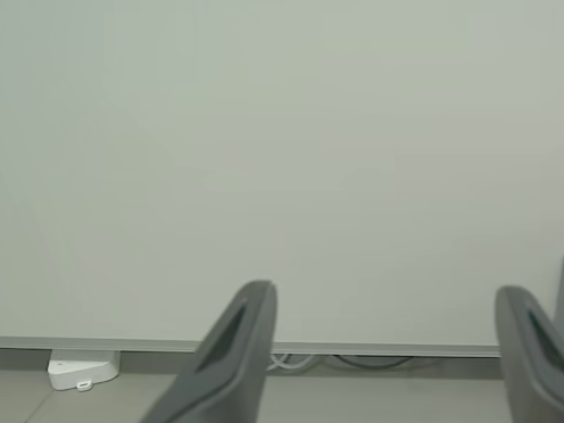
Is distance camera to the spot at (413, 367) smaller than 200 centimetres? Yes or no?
Yes.
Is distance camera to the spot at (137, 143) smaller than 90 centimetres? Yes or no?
Yes.
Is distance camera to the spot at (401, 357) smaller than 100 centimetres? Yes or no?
Yes.
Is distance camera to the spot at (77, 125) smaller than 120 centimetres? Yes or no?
Yes.
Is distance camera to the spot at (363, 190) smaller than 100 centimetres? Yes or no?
Yes.
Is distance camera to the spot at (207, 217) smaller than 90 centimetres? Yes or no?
Yes.
